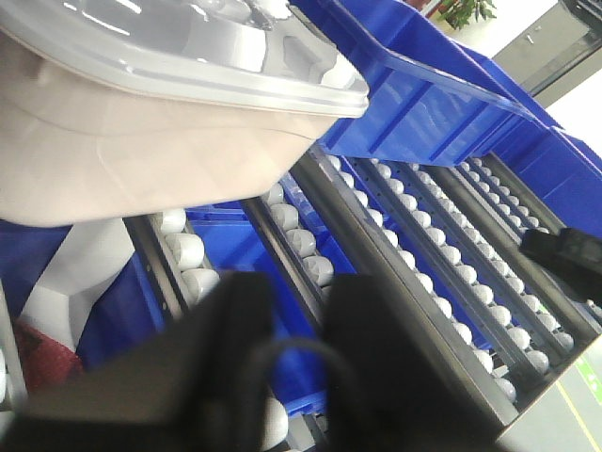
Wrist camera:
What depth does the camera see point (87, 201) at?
Approximately 28.4 cm.

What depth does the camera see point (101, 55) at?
Approximately 20.0 cm.

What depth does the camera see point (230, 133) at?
Approximately 32.1 cm.

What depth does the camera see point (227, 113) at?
Approximately 29.0 cm.

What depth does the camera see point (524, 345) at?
Approximately 64.0 cm.

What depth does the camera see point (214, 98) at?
Approximately 26.1 cm.

